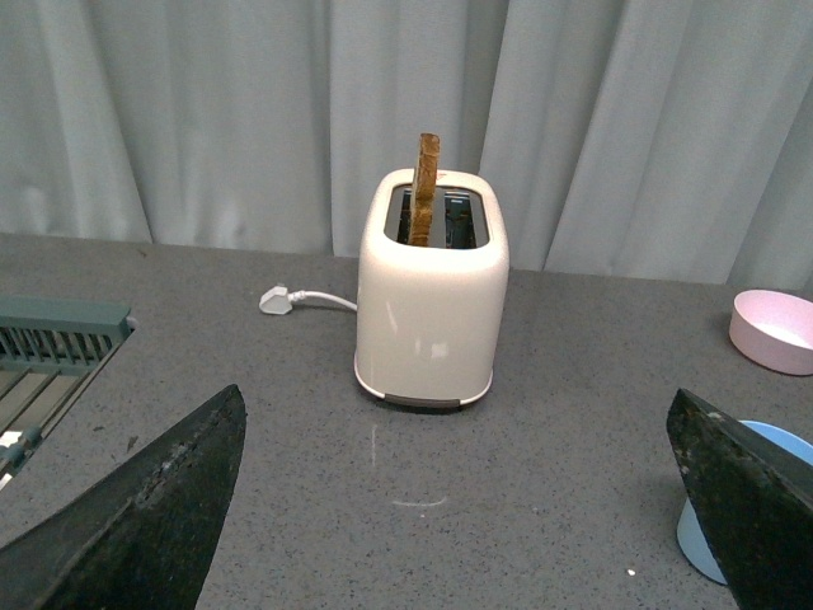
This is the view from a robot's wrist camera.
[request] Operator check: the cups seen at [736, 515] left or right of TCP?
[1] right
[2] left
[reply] 1
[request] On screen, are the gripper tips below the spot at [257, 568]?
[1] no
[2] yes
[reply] 1
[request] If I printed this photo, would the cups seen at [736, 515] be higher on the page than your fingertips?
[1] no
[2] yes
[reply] 1
